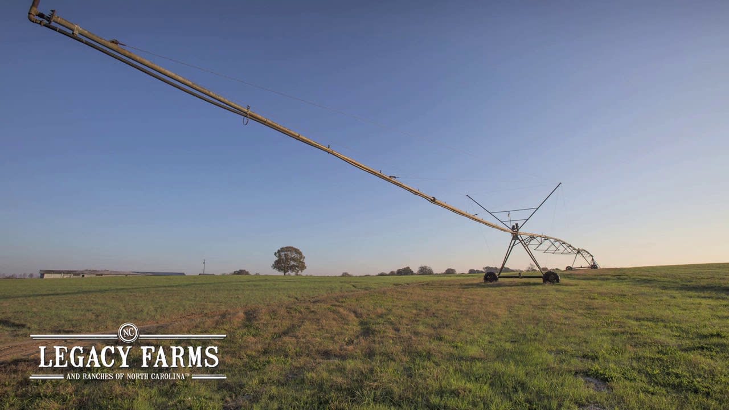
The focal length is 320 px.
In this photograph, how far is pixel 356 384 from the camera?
7812mm

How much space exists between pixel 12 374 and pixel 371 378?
10121 mm

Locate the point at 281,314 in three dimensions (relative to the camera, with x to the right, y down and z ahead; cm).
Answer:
(-498, 651, 1908)

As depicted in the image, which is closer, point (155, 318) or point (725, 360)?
point (725, 360)

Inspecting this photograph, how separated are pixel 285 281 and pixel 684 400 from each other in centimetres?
5656

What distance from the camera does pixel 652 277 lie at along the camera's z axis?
36.1m

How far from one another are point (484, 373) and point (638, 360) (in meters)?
4.60

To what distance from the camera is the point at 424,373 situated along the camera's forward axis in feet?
27.5

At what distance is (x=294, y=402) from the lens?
6.95m

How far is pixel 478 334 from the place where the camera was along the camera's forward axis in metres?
13.0

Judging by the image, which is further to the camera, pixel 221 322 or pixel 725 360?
pixel 221 322

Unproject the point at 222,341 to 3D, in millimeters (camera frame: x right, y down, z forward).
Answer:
(-5862, 5673, 13242)

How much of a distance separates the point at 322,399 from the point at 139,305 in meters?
25.4

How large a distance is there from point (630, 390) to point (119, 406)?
11.1 meters

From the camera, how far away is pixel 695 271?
38.9m

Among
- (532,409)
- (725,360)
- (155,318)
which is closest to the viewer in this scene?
(532,409)

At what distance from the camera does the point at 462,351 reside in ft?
34.6

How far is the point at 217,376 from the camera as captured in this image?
9055 millimetres

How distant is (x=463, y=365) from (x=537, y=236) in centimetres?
3605

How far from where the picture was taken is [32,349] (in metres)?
12.4

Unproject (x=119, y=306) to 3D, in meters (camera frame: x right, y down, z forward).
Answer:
(-19.25, 7.95, 25.16)

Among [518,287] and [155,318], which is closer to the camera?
[155,318]

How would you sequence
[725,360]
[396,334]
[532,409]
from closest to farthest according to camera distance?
[532,409] → [725,360] → [396,334]
